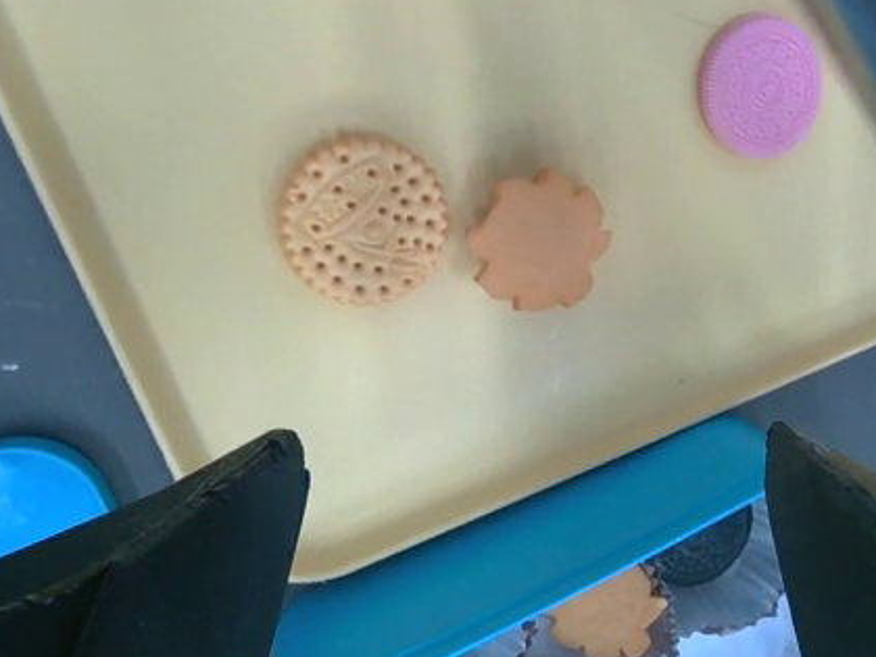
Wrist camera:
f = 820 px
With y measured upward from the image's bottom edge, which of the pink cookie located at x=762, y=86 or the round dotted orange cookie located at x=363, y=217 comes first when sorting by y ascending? the round dotted orange cookie
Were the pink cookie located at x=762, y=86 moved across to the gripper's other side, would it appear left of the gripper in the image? yes
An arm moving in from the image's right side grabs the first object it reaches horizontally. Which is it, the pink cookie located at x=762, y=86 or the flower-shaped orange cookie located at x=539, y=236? the pink cookie
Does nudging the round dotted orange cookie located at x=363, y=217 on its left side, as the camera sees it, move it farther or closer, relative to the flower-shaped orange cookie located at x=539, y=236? closer
